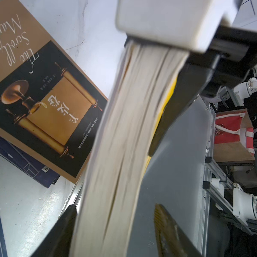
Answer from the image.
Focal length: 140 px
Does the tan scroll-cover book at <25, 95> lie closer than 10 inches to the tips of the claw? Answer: Yes
